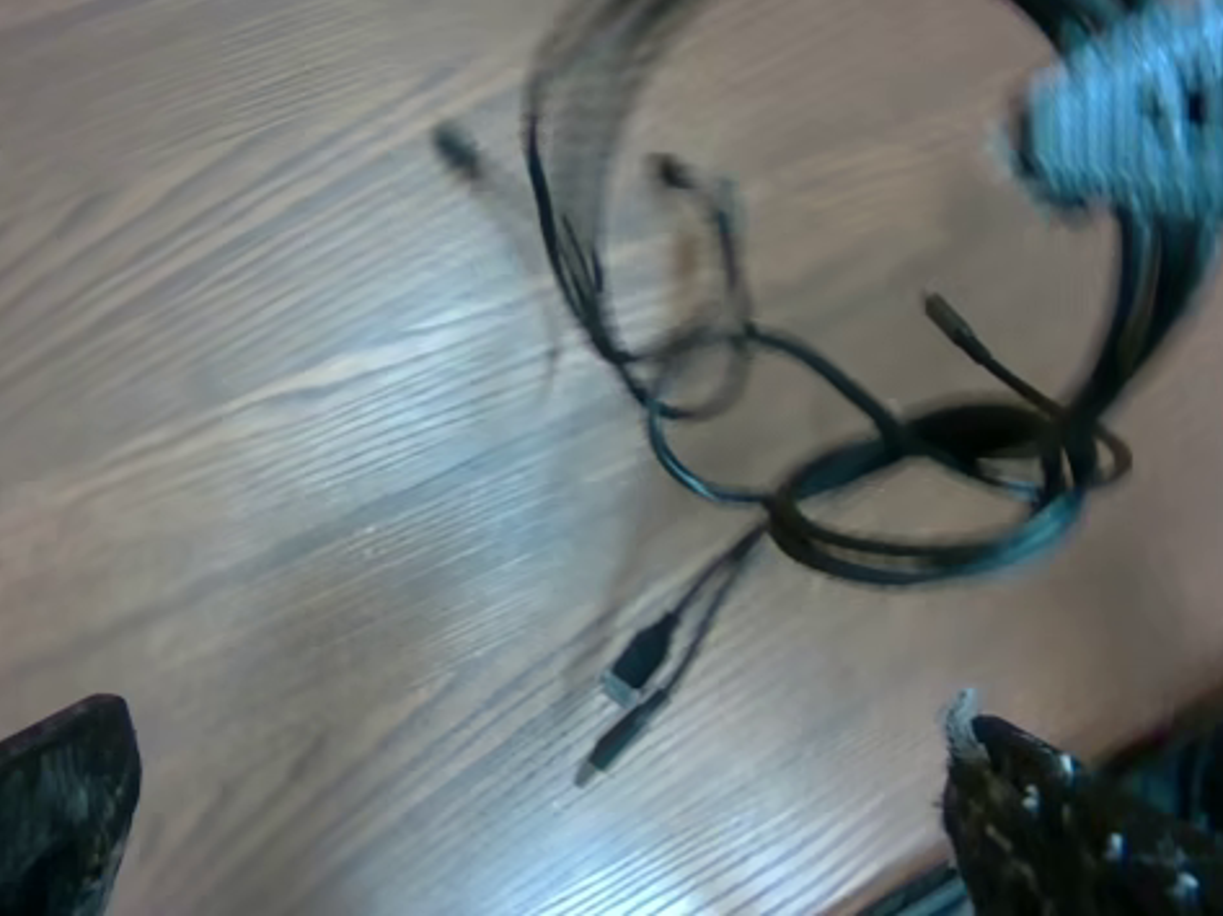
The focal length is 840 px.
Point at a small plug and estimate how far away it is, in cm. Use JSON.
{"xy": [637, 666], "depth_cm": 42.5}
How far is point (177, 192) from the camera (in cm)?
40.8
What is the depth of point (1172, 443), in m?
0.48
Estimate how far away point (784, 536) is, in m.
0.44
